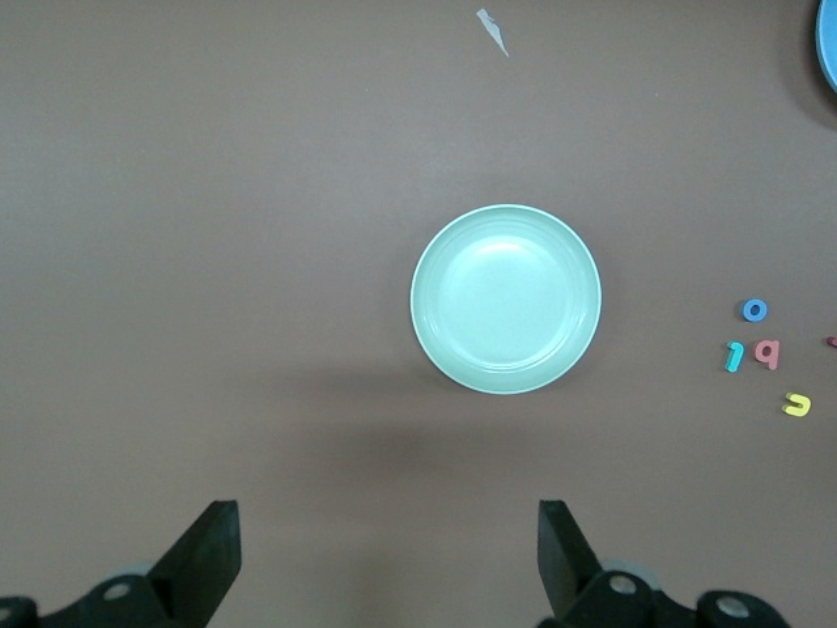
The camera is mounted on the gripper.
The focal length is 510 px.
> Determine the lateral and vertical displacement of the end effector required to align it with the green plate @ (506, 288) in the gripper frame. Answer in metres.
0.099 metres right / 0.062 metres up.
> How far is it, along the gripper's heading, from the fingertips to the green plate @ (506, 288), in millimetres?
Approximately 382 millimetres.
